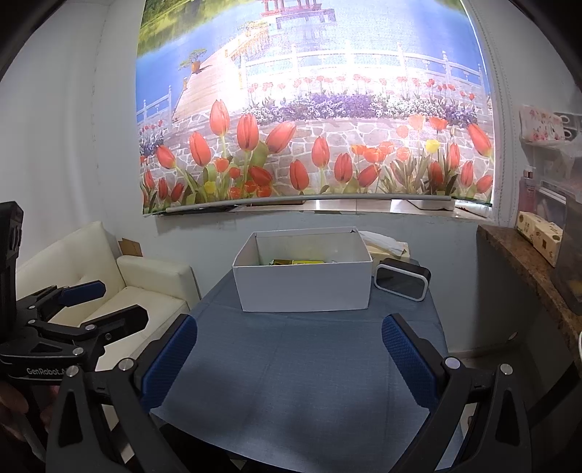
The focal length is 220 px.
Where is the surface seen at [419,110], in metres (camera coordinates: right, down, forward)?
(0.412, -0.440, 0.504)

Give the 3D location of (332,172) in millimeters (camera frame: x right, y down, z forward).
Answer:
(143, -250, 671)

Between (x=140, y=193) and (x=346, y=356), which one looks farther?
(x=140, y=193)

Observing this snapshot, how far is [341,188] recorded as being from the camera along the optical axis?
691mm

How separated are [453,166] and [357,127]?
0.361 m

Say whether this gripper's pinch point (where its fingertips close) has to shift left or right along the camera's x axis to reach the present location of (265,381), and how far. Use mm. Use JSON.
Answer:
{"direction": "left", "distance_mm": 37}

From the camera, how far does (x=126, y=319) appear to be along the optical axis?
0.386 feet

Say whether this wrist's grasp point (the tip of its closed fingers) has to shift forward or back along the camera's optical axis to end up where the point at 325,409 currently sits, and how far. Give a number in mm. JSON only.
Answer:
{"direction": "forward", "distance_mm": 138}

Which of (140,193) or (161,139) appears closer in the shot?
(161,139)

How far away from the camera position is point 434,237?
2.128 ft

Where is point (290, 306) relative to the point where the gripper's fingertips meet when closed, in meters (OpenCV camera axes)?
(0.005, 0.083, 0.349)

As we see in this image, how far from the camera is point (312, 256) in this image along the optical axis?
2.111 feet

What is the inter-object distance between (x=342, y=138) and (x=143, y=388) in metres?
0.718

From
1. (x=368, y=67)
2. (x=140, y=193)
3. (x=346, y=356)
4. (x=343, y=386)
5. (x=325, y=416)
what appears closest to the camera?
(x=325, y=416)

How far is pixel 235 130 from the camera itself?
66.5 cm

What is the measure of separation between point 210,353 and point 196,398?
106 mm

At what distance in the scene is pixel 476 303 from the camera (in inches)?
26.69

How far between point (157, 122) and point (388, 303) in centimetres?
104.3

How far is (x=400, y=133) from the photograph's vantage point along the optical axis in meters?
0.560

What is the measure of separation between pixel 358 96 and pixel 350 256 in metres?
0.496

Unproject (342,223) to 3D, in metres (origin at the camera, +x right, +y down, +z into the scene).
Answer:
(0.187, -0.094, 0.738)

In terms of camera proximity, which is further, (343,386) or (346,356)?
(346,356)

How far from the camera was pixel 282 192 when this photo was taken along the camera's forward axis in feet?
2.411

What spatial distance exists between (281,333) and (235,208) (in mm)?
580

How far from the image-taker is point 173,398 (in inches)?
11.31

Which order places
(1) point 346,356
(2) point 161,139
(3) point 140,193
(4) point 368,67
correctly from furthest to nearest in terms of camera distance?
(3) point 140,193 > (2) point 161,139 > (4) point 368,67 > (1) point 346,356

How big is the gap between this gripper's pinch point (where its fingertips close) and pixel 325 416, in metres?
0.245
